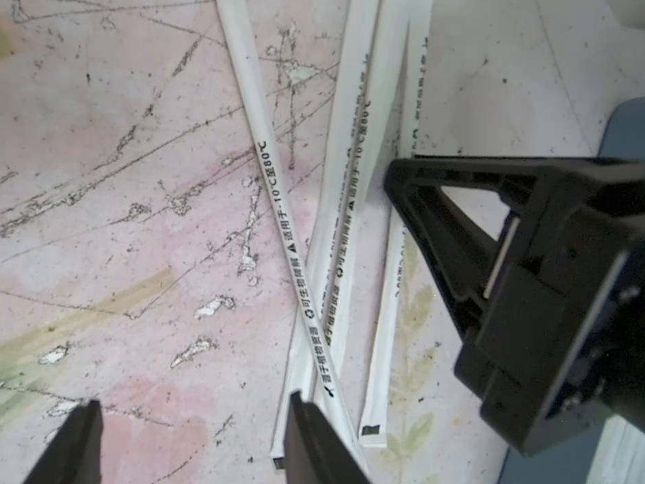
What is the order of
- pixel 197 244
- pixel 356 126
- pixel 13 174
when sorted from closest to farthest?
pixel 13 174
pixel 197 244
pixel 356 126

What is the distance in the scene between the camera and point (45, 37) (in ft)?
0.428

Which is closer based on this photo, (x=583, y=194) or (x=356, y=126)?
(x=583, y=194)

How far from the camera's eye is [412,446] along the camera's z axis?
283mm

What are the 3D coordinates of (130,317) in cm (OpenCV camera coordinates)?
(-7.5, 2.8, 17.3)

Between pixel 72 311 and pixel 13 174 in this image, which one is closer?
pixel 13 174

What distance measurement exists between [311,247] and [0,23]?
15.0 centimetres

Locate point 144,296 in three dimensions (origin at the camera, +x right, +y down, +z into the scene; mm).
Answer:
(-70, 20, 174)

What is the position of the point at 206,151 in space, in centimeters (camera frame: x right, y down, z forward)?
(-4.6, -3.3, 17.5)

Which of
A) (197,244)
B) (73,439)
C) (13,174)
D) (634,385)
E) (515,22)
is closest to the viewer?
(73,439)

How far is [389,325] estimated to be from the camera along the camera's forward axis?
0.830 ft

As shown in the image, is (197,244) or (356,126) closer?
(197,244)

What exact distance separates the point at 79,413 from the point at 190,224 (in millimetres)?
101

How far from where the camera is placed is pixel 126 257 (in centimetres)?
16.6

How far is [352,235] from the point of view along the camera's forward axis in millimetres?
227

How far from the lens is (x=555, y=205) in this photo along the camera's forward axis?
0.156m

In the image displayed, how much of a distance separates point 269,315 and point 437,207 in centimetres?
8.3

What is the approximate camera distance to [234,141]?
0.181 meters

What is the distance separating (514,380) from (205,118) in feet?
0.414

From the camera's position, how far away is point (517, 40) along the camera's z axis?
25.7 cm

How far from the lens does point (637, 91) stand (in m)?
0.323

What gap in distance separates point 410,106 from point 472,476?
0.207m

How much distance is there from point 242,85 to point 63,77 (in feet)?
0.222
